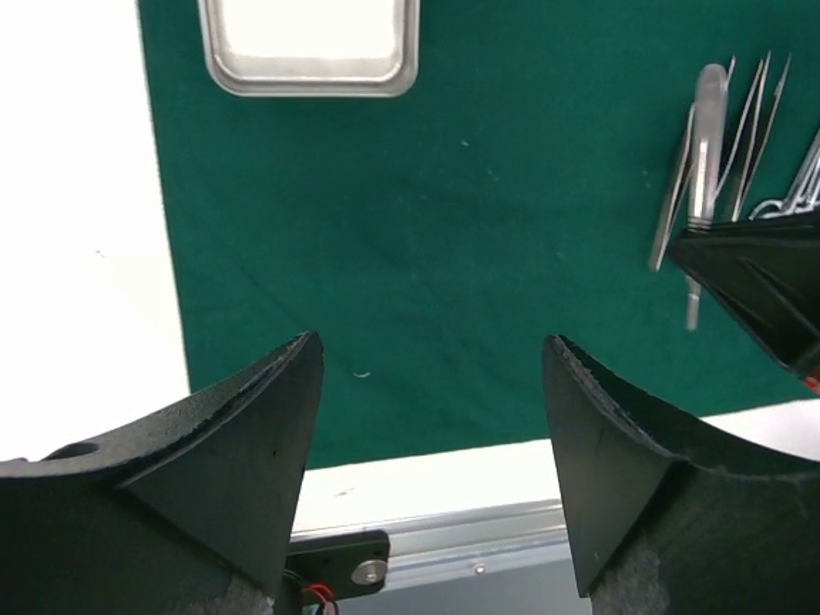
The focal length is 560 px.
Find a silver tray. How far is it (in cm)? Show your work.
Pixel: (308, 13)
Opposite edges: (201, 14), (417, 14)
Size in pixels = 417 - 201 = 216 px
Real size ≈ 9.5 cm
Distance from the camera = focal length × real size / size in pixels = 560 × 9.5 / 216 = 24.6 cm
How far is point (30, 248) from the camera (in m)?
0.268
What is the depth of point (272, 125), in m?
0.270
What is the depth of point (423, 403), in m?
0.384
